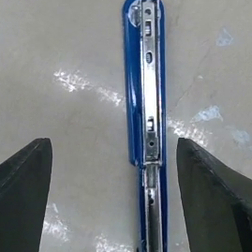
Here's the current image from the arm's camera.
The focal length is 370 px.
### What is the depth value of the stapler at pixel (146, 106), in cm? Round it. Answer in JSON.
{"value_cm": 30}

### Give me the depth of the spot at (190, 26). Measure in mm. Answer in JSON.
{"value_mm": 331}

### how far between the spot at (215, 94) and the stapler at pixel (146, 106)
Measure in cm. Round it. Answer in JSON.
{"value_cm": 7}

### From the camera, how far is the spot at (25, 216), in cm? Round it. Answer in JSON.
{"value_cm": 11}

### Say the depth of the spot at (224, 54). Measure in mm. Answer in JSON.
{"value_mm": 336}

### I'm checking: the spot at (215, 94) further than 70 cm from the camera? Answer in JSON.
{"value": false}

